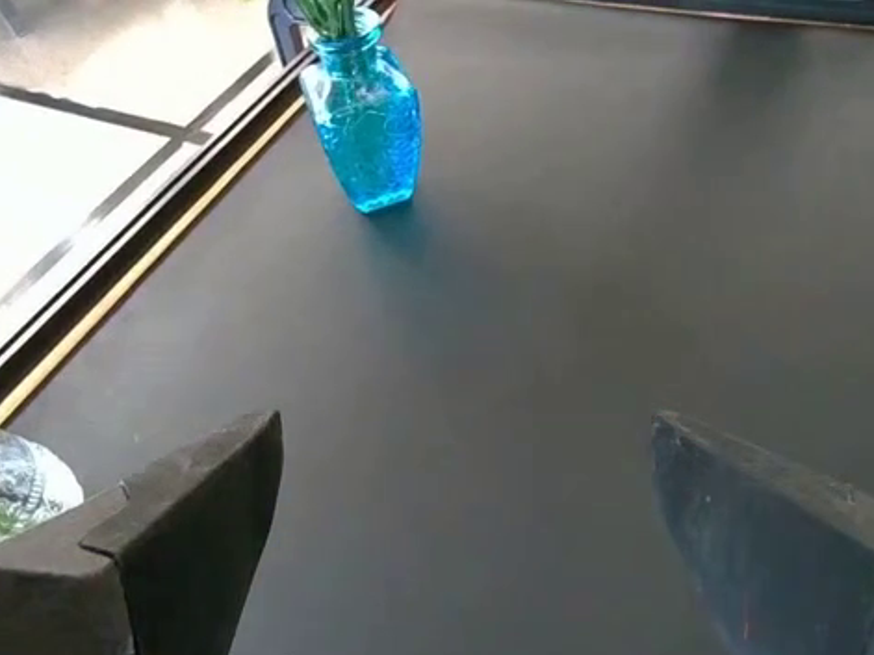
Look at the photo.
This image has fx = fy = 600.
What is the depth gap between the gripper fingertips and the blue vase at column 359, row 89, along the approach direction only? In millimetres, please. Reply in plain English. -> Around 311 mm to go.
Which way should you move, and how far in each direction, so you point directly at the blue vase at column 359, row 89? In millimetres, please. Reply in plain English. -> 48 mm left and 73 mm up.
